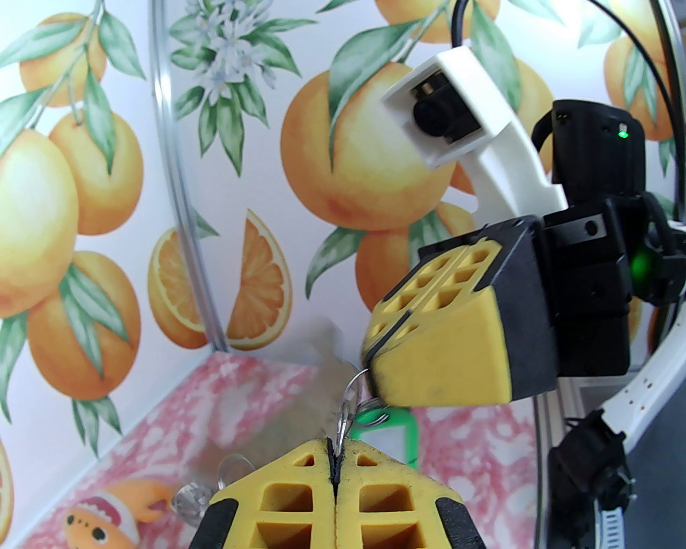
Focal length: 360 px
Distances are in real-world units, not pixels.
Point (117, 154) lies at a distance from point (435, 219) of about 602 millimeters.
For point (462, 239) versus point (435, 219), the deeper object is point (435, 219).
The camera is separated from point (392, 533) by 57 millimeters.
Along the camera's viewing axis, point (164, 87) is 629 millimeters out.
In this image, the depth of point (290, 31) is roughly 524 millimeters.
